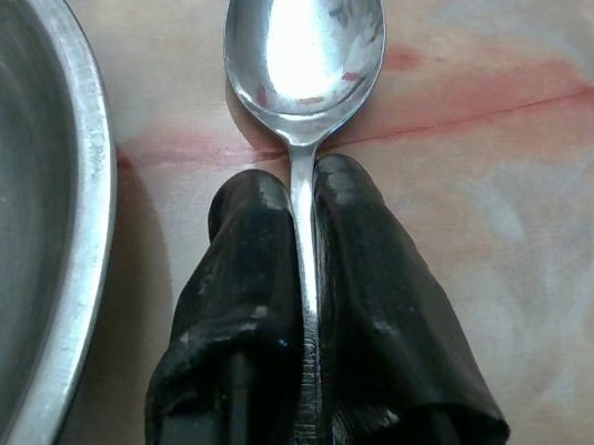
0.048 meters: is the spoon at column 304, row 48 farther than that from the camera?
[A] Yes
[B] No
[A] Yes
distance camera the point at column 128, row 11
[A] 0.084 meters
[B] 0.185 meters
[C] 0.124 meters
[C] 0.124 meters
How far is the point at column 173, row 336 from where the picture was taken?
[A] 0.094 meters
[B] 0.149 meters
[C] 0.060 meters
[D] 0.038 meters
[C] 0.060 meters
Is the point at column 580, row 260 more than 0.2 meters from where the picture was taken?
[A] Yes
[B] No
[B] No
How far off is the point at column 475, row 315 from whoever took this picture?
[A] 0.055 meters
[B] 0.283 meters
[C] 0.096 meters
[D] 0.164 meters
[C] 0.096 meters
Straight-line distance, the spoon at column 304, row 48 to the point at column 539, row 87?
[A] 0.069 meters
[B] 0.114 meters
[C] 0.189 meters
[D] 0.313 meters
[A] 0.069 meters
So how far away from us is the point at column 234, row 125 in this picture?
[A] 0.110 meters
[B] 0.205 meters
[A] 0.110 meters
